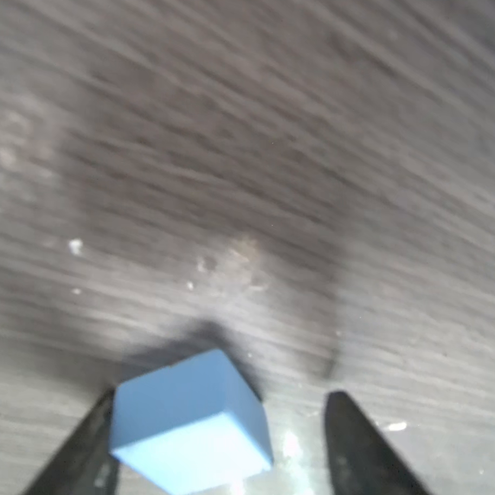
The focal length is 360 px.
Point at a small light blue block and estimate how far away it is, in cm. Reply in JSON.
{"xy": [187, 431], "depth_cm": 7.5}
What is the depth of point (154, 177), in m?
0.060
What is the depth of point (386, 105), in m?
0.057
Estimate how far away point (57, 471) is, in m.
0.069
